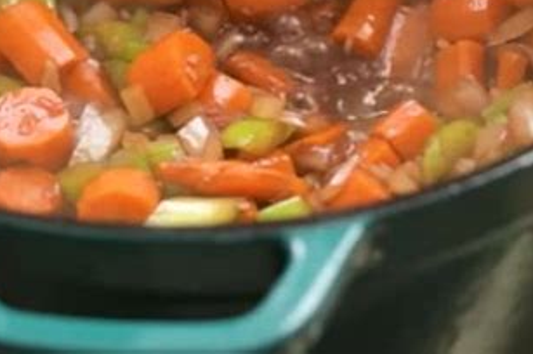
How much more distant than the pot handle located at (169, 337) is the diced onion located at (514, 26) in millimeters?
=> 252 millimetres
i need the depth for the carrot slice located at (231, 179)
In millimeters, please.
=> 855 millimetres
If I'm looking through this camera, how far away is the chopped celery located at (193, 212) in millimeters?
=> 831 millimetres
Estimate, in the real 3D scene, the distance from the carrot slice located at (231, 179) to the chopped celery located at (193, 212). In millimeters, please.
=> 28 millimetres
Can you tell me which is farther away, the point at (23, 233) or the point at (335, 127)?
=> the point at (335, 127)
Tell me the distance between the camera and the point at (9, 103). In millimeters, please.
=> 890 millimetres
